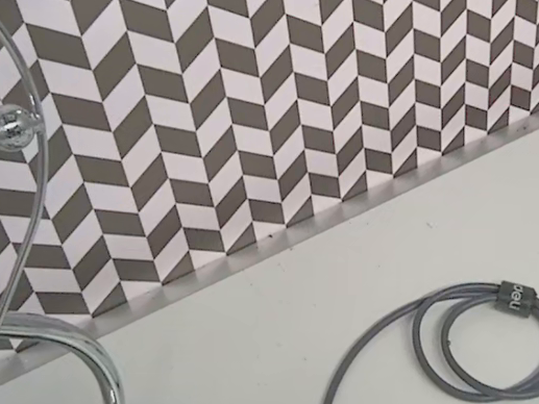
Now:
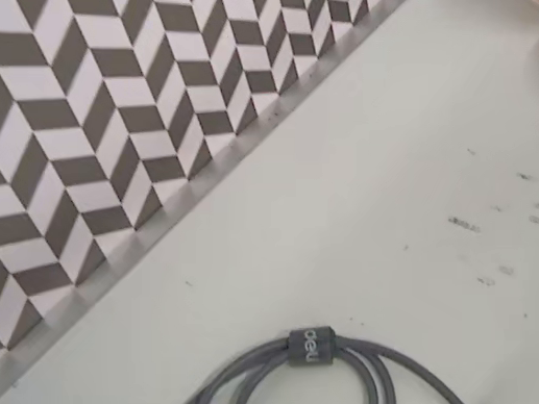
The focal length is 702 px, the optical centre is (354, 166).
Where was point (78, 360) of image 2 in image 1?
[334, 249]
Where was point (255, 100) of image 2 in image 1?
[511, 111]
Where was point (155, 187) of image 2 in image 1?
[417, 151]
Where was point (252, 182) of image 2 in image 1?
[491, 172]
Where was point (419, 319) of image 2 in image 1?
out of view
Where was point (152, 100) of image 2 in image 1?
[437, 82]
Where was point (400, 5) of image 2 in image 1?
out of view
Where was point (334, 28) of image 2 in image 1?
out of view
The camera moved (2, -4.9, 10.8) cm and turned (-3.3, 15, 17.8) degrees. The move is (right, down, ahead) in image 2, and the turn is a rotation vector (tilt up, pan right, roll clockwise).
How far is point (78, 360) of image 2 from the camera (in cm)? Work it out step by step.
Same point in image 1: (334, 249)
Lens distortion: small, but non-square pixels can throw off triangulation
Depth ≈ 37.7 cm
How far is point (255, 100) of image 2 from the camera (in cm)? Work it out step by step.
Same point in image 1: (511, 111)
Lens distortion: small
Without the rotation = (511, 111) rotated by (3.3, -15, -17.8) degrees = (298, 55)
Disparity in y = 55 − 100 = -45 px
Pixels from centre = 55 − 166 = -111 px
Depth = (focal length × move down − pixels from centre × move ahead) / disparity = (702 × (-4.9) − (-111) × 10.8) / (-45) = (-3439.8 − (-1198.8)) / (-45) = -2241 / (-45) = 49.8 cm
